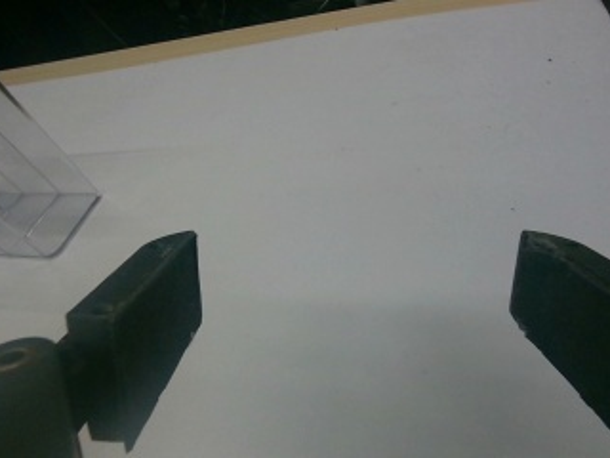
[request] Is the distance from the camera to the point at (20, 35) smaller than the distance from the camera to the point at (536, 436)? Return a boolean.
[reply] False
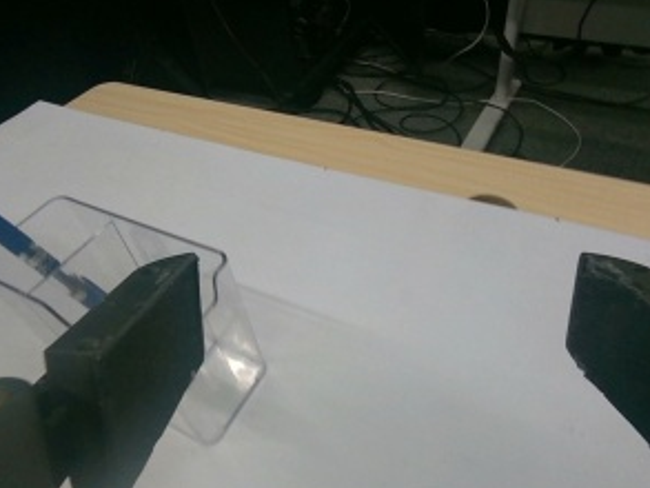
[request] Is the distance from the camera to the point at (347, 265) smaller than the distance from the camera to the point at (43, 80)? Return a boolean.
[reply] True
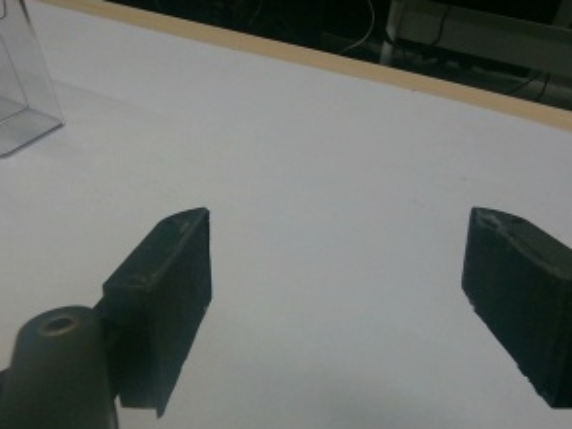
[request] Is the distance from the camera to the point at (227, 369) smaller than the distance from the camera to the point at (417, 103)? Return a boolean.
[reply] True
